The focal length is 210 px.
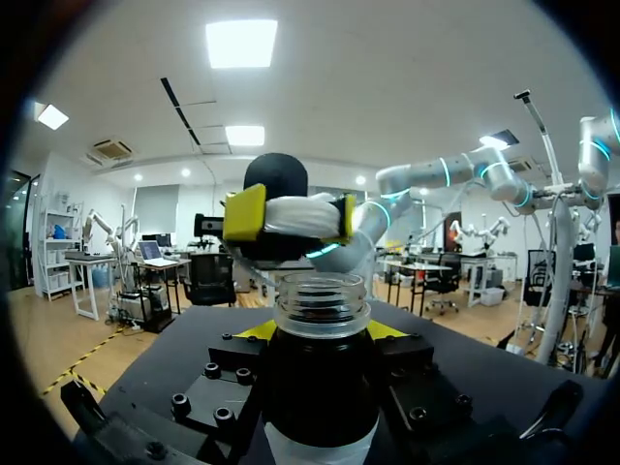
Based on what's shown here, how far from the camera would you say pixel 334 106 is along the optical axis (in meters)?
1.88

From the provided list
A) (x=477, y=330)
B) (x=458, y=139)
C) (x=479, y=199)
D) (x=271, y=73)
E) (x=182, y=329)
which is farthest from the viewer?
(x=479, y=199)

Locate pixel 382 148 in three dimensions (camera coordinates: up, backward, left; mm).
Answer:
(1409, -2863, -1017)

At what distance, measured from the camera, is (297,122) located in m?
2.20

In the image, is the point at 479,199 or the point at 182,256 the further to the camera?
the point at 479,199

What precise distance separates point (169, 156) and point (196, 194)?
1264mm

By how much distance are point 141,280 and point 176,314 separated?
40.27 inches

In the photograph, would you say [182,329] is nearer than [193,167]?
Yes

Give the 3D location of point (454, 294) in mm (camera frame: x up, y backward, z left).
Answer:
(-1153, -3457, -2864)

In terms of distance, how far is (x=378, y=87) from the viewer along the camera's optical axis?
151.5cm

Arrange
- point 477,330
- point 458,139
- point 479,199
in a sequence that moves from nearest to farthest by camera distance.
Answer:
point 477,330, point 458,139, point 479,199

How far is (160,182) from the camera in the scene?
10.874ft

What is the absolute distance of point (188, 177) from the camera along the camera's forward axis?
334.4 centimetres

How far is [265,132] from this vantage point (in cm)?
237.4

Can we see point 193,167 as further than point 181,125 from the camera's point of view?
Yes

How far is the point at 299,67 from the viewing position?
4.196 feet

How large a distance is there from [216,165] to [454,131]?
3.69 m

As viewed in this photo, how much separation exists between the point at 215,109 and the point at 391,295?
3905 millimetres

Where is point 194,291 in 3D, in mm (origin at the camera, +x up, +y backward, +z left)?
(-466, -1576, 1101)

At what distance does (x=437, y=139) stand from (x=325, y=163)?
187.4 centimetres

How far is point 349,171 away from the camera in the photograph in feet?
11.96

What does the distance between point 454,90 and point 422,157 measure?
177.9cm

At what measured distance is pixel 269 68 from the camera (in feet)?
4.12
